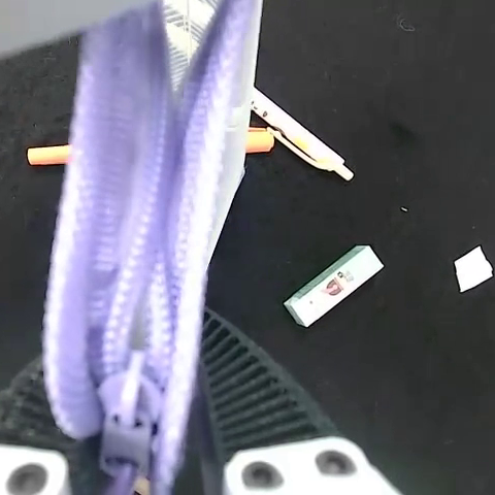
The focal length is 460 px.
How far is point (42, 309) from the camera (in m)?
0.277
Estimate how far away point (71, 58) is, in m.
0.277
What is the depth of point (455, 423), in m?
0.298
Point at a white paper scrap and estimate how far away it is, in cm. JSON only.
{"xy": [472, 267], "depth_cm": 29.9}
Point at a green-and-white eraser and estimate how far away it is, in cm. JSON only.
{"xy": [360, 263], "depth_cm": 28.2}
